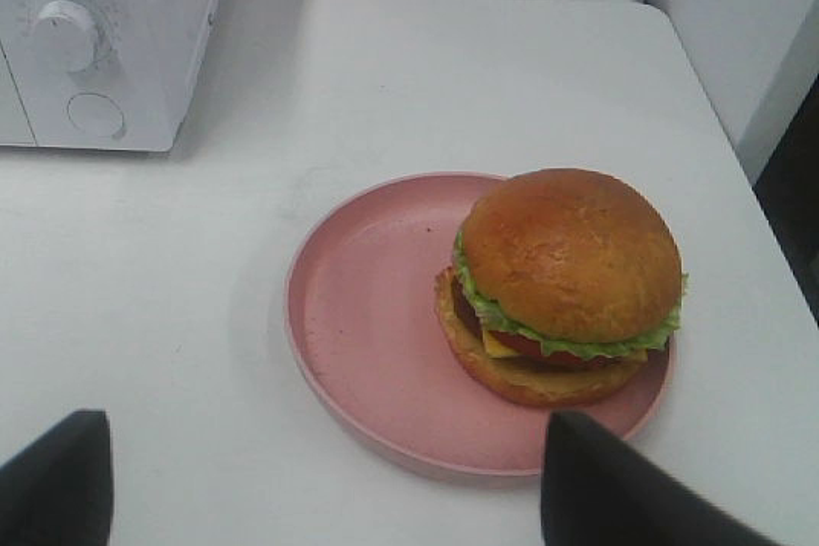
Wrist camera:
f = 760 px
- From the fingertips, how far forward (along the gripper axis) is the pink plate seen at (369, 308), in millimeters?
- 307 millimeters
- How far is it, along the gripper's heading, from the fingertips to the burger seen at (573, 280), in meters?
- 0.224 meters
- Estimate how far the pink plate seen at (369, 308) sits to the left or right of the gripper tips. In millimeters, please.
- right 29 millimeters
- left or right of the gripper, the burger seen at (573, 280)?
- right
